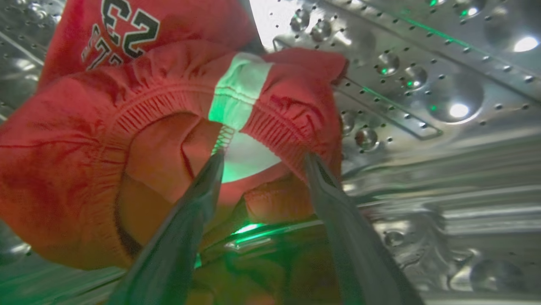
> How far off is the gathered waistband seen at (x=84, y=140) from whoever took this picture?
About 0.132 m.
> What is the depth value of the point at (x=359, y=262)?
That's 0.059 m.
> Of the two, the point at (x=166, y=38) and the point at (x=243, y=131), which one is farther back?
The farther one is the point at (x=166, y=38).
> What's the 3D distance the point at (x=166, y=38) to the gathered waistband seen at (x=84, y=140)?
Straight line: 0.087 m.
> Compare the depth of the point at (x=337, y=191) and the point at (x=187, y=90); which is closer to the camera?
It looks like the point at (x=337, y=191) is nearer.
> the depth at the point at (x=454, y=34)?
Maybe 0.118 m.
